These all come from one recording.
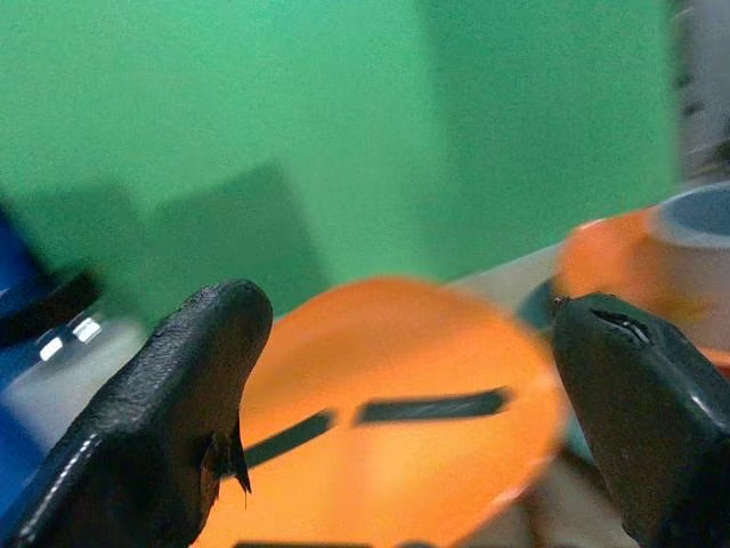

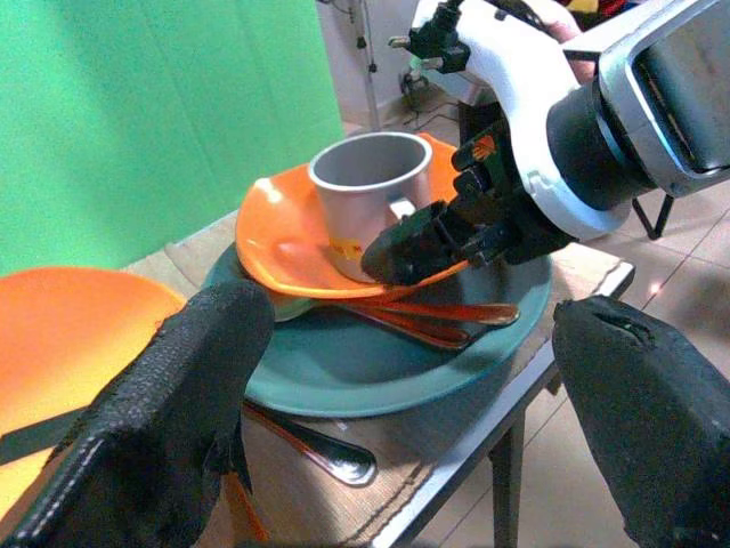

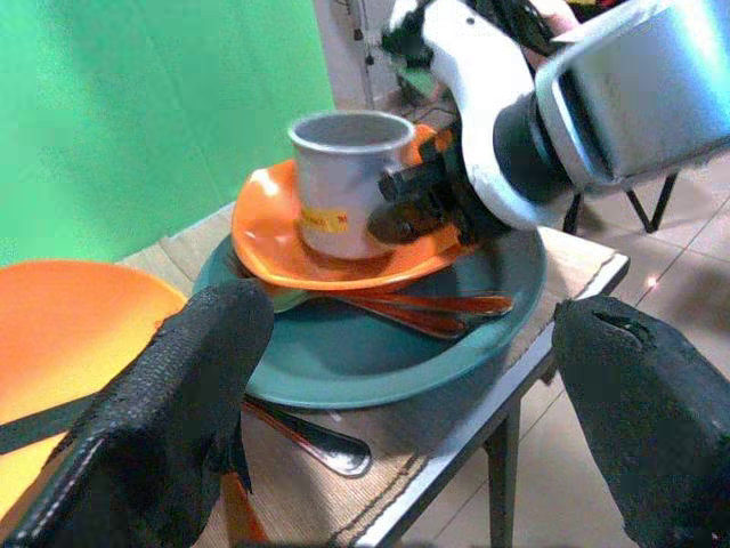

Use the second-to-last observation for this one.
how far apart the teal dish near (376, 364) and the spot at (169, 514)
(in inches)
8.5
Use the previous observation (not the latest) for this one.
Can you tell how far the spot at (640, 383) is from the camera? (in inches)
2.8
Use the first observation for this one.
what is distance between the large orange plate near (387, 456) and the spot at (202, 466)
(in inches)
6.4
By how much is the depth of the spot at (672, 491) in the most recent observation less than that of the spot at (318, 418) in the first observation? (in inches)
7.8
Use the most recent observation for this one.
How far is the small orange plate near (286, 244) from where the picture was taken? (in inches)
12.6
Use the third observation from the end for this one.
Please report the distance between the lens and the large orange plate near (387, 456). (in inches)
8.7
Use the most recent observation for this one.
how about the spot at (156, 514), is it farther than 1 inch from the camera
Yes
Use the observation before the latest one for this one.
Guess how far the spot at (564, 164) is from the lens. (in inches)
6.2
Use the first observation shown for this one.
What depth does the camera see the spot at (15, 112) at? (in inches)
14.4
